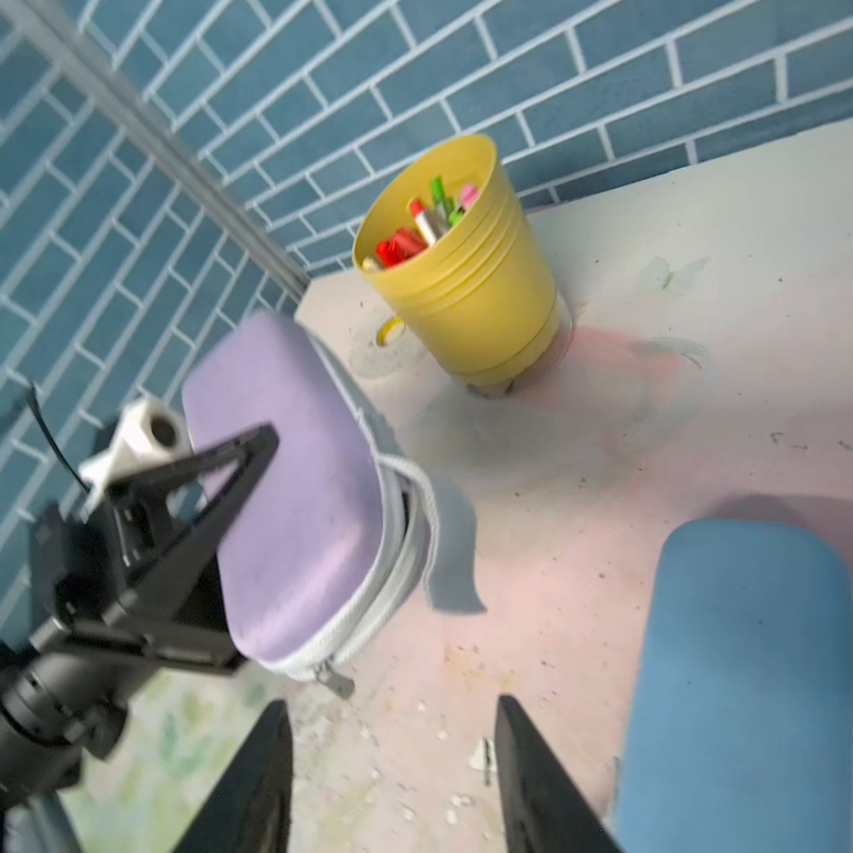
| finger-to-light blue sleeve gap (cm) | 19.9 |
